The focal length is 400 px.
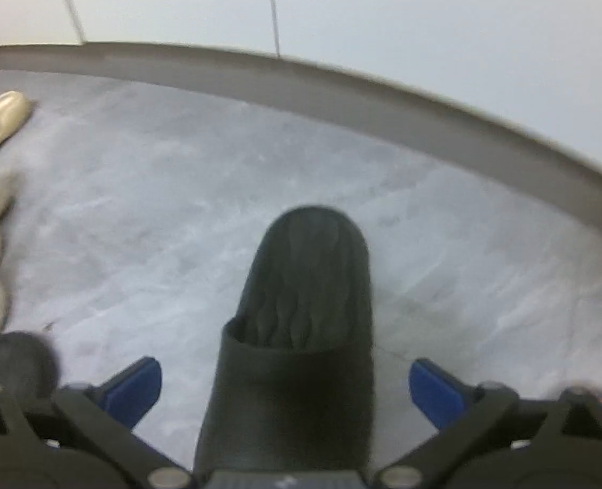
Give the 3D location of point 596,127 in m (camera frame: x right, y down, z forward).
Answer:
(0.265, -0.111, 0.276)

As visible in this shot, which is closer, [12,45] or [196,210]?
[196,210]

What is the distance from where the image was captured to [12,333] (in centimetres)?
29.2

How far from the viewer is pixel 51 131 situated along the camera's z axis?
0.52 meters

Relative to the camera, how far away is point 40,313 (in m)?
0.34

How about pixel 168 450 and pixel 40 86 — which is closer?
pixel 168 450

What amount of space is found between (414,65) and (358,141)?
0.13 meters

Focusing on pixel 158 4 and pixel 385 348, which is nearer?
pixel 385 348

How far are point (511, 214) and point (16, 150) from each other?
69.8 centimetres

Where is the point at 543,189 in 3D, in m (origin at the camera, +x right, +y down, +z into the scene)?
(0.272, -0.066, 0.388)

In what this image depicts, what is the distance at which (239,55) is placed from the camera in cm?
44.3

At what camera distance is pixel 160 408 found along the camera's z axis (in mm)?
284

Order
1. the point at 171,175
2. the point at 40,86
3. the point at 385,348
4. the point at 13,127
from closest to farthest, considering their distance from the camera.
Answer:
the point at 385,348
the point at 171,175
the point at 13,127
the point at 40,86

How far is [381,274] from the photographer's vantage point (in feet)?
1.15

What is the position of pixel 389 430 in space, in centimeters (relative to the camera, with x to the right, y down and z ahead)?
(6.7, 13.8, 27.2)

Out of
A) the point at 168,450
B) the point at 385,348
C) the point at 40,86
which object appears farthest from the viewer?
the point at 40,86

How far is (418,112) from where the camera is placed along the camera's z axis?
0.40 m

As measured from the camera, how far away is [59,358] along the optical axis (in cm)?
30.9

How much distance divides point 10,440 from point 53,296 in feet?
1.14

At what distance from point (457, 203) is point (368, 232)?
0.350 feet

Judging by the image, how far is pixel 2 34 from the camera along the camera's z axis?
1.906ft

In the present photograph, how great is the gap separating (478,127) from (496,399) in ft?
1.18

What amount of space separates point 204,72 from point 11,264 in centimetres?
34.7
